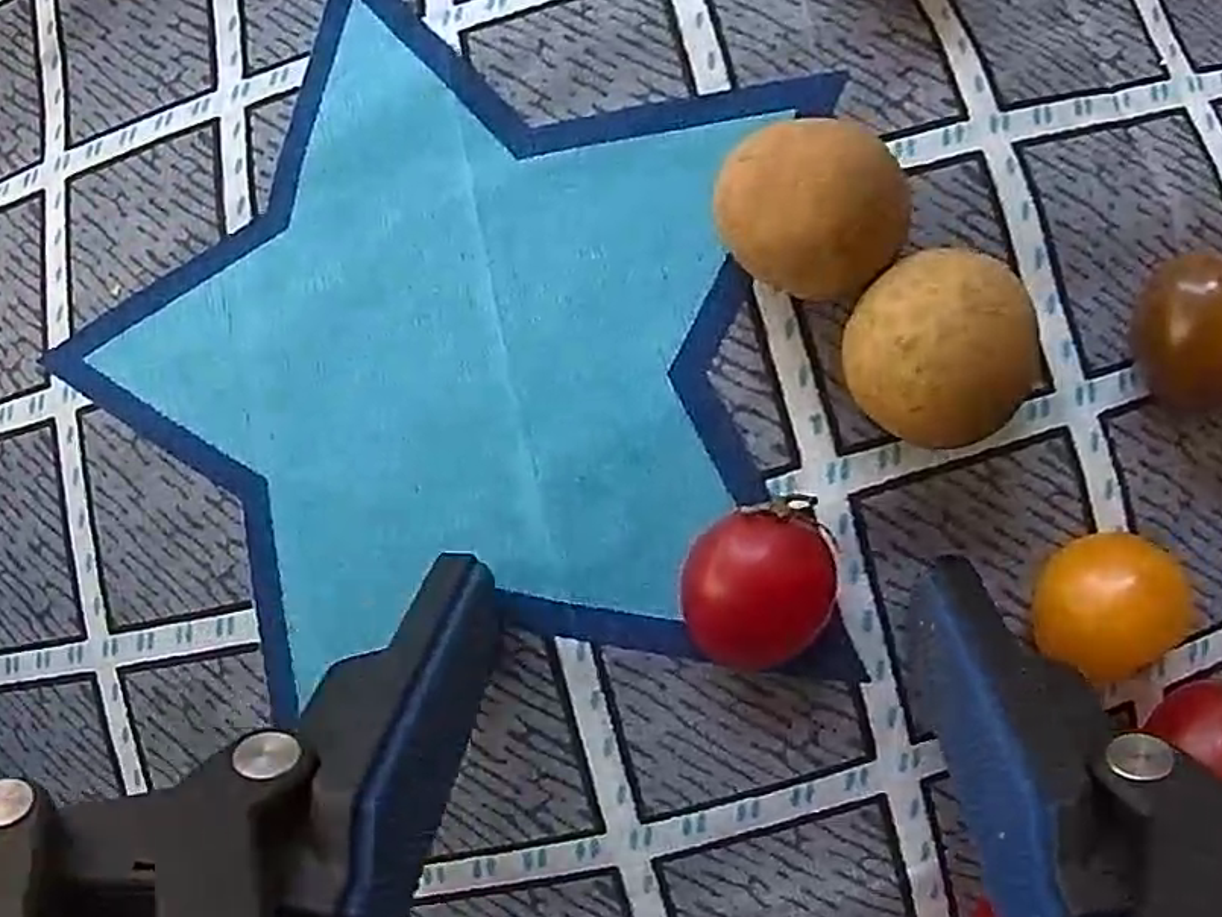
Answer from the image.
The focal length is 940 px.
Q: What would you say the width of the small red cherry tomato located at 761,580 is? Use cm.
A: It measures about 2.0 cm.
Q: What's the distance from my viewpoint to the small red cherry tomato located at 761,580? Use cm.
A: 11.3 cm, roughly.
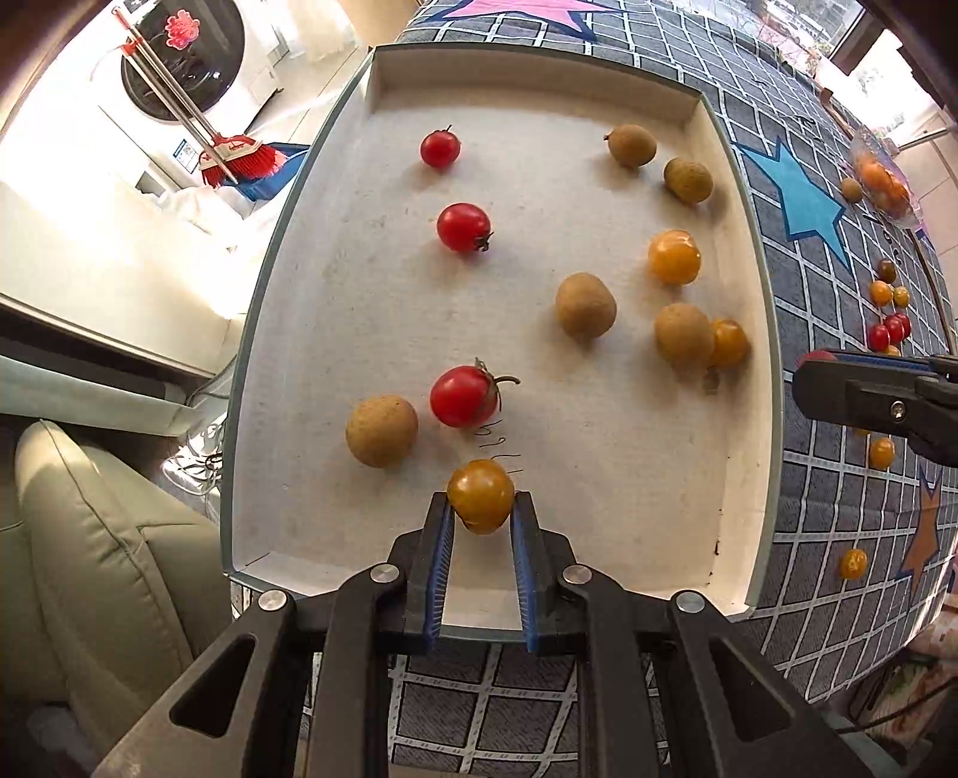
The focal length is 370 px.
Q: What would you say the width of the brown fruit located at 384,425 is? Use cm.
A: It measures about 2.4 cm.
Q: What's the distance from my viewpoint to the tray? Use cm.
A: 14.3 cm, roughly.
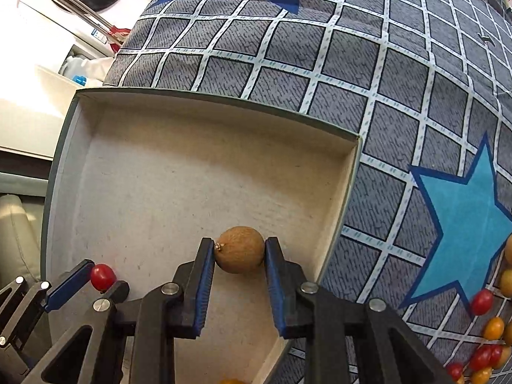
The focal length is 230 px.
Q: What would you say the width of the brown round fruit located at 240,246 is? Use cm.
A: It measures about 2.5 cm.
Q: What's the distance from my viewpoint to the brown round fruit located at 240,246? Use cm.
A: 11.0 cm, roughly.
